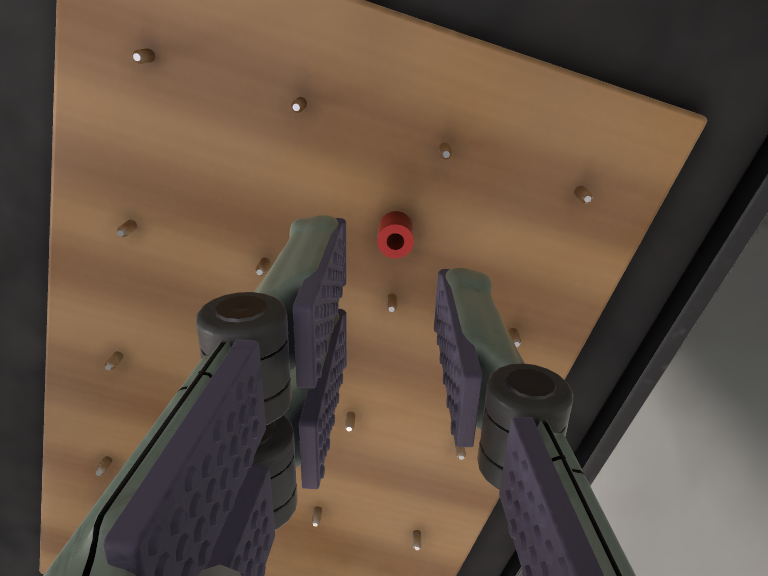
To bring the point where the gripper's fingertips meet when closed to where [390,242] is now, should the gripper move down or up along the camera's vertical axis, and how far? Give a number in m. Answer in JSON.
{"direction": "up", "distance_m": 0.026}

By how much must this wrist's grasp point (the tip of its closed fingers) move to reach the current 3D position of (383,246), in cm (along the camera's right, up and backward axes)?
(-0.2, 2.4, -5.6)

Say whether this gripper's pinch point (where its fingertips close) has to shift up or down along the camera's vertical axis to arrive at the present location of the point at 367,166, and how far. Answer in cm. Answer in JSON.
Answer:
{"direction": "up", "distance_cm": 5.2}

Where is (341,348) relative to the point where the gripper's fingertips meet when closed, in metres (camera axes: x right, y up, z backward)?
(-0.012, -0.005, -0.010)

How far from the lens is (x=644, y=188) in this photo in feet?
0.63

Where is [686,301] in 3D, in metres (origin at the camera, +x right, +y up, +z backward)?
(0.115, -0.005, -0.209)

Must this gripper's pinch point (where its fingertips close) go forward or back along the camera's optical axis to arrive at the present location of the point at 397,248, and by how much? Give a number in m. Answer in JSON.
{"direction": "forward", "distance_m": 0.057}

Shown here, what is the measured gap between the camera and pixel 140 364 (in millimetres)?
230

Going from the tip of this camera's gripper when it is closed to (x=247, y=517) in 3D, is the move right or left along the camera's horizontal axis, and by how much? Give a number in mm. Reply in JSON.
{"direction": "left", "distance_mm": 23}

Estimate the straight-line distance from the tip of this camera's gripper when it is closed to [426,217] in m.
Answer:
0.08

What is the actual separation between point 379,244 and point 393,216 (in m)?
0.01

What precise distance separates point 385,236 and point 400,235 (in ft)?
0.05

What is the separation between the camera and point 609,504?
63.2 cm

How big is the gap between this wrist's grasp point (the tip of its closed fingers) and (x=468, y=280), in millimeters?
23

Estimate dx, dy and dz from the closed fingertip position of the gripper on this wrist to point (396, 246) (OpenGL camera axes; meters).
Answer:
(0.003, 0.025, -0.059)

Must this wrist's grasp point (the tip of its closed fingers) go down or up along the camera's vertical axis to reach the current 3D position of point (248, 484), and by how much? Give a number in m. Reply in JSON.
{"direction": "down", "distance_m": 0.023}

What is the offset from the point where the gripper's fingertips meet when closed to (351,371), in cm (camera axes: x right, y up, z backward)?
(-1.5, -2.4, -9.6)

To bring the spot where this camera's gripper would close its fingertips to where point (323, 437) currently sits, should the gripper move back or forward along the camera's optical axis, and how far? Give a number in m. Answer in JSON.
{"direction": "back", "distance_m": 0.019}

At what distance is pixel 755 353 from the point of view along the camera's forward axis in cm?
48.7
